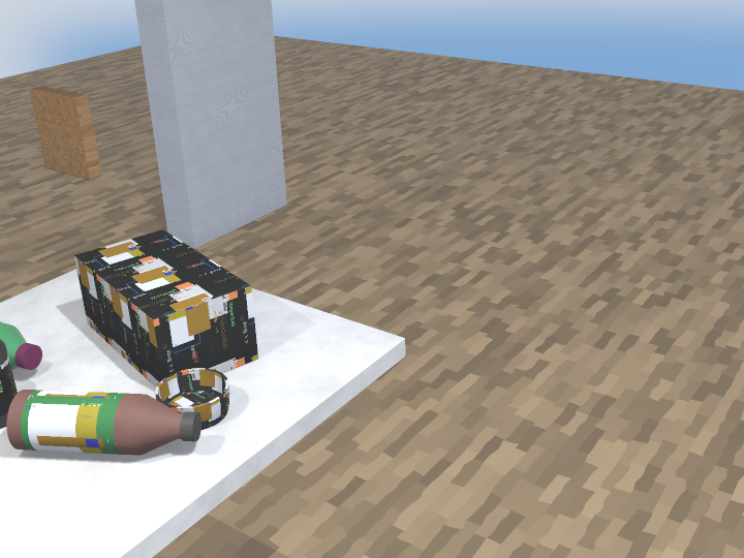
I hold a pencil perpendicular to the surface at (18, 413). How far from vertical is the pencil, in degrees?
44 degrees.
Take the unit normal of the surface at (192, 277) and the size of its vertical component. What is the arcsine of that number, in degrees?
90 degrees.
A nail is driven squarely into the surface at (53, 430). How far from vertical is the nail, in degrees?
72 degrees.
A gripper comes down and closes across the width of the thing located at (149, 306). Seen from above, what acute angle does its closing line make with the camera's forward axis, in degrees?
51 degrees.
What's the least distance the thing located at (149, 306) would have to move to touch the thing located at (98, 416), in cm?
6.4 centimetres.
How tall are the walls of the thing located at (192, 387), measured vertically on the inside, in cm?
2.8 centimetres.
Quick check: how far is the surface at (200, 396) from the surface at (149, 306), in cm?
11.7 centimetres.
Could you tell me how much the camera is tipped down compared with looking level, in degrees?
26 degrees.
